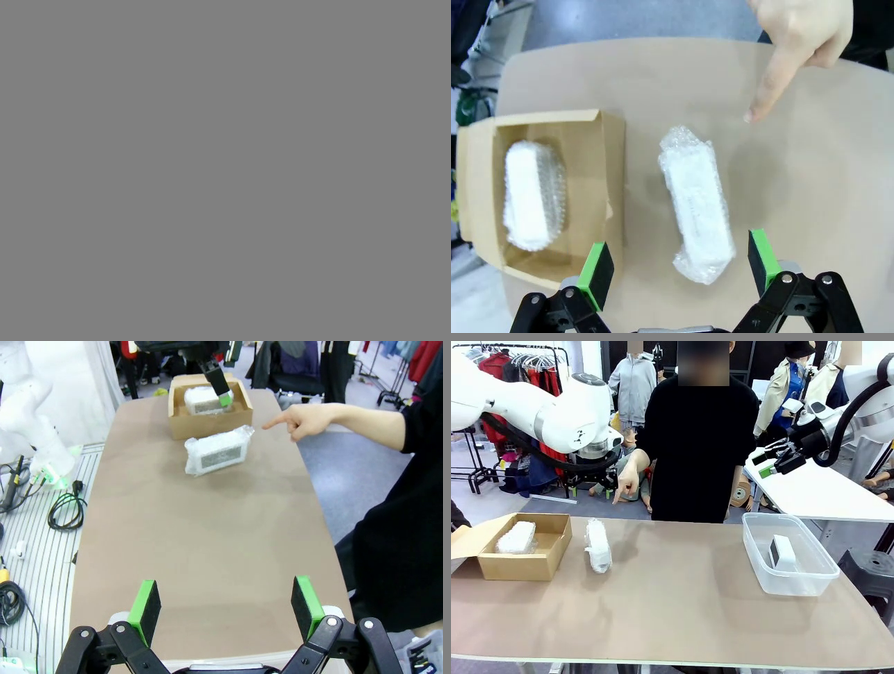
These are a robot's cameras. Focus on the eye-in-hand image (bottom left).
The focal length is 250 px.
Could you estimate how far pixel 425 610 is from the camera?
38.3 centimetres

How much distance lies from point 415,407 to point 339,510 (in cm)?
137.7

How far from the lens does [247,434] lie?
2.046 feet

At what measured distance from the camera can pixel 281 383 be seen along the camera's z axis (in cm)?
192.8

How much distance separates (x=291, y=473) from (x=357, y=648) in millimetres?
607

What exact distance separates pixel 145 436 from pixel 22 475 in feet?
2.143

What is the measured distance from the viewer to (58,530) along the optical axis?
2.359 feet

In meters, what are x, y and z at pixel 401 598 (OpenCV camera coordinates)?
(0.408, 0.194, 0.447)

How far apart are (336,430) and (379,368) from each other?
2.307m

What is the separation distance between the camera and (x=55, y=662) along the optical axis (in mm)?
490

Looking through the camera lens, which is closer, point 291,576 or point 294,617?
point 294,617

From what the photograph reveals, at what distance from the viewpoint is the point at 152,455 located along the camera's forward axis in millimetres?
702

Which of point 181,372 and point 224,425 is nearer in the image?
point 224,425

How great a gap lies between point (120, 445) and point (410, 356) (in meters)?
2.989

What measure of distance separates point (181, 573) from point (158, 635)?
13.9 centimetres

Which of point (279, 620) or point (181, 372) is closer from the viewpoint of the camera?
point (279, 620)

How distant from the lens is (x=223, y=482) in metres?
0.644

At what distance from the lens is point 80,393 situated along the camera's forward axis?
5.064 ft

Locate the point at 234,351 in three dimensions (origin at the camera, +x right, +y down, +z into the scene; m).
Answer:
(0.084, -1.049, 1.421)

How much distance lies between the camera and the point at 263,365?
1.947 m

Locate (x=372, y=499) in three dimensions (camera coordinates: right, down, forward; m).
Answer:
(1.195, -0.103, 1.759)

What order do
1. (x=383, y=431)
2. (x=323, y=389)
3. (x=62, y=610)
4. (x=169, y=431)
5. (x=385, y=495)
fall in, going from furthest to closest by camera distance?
(x=323, y=389) → (x=385, y=495) → (x=169, y=431) → (x=62, y=610) → (x=383, y=431)

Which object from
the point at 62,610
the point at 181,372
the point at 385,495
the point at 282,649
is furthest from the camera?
the point at 181,372
